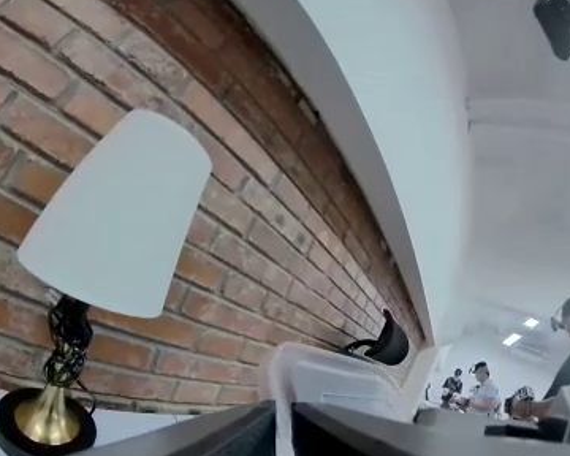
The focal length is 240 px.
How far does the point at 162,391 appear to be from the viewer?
0.343 meters

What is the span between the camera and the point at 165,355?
0.353m

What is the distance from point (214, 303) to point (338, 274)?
0.427m

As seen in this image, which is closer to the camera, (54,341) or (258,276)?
(54,341)

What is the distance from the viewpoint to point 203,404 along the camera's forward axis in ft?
1.335

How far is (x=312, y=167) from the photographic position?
0.588 metres

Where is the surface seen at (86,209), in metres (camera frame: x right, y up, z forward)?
(-0.157, 0.022, 0.161)

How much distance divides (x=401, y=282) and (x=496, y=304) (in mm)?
2037

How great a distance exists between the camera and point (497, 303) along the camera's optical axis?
209.8 centimetres

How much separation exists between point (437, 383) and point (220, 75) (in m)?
5.882

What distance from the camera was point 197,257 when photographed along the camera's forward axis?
396 mm

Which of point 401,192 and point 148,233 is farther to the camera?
point 401,192

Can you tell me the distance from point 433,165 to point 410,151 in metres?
0.296

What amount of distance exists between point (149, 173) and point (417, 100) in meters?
0.806

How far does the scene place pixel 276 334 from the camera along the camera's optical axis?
1.817 ft

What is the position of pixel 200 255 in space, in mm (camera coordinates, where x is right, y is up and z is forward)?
(-147, -45, 400)

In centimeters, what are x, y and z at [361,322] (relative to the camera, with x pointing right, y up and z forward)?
(32.4, -38.0, 91.4)

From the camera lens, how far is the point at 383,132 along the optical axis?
0.533 m

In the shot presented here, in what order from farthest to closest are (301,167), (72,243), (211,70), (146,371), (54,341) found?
(301,167) > (211,70) > (146,371) > (54,341) > (72,243)

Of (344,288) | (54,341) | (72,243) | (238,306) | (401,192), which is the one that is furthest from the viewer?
(344,288)

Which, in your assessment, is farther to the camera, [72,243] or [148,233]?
[148,233]

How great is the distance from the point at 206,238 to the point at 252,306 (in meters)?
0.186

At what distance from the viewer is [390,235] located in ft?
2.693
